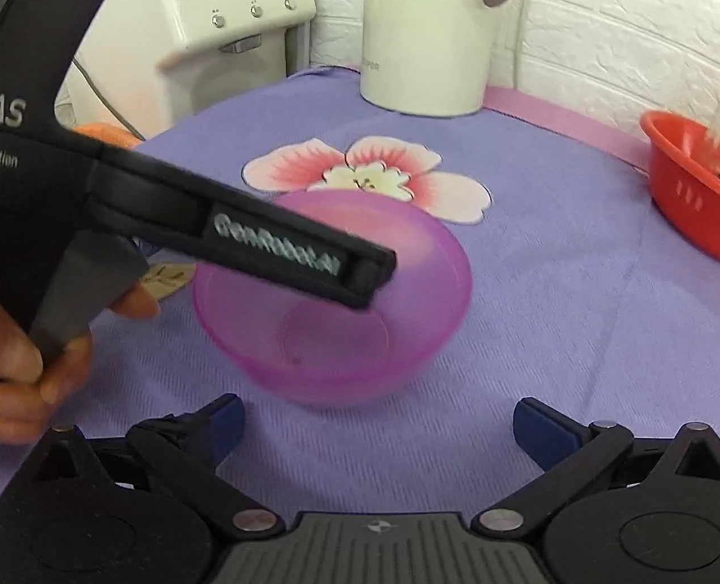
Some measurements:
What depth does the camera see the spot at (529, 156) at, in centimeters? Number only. 31.6
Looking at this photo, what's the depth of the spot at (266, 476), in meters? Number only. 0.136
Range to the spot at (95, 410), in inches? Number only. 5.9
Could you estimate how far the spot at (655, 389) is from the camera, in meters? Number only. 0.158
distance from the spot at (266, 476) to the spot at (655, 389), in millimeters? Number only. 174
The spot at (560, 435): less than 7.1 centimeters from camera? no
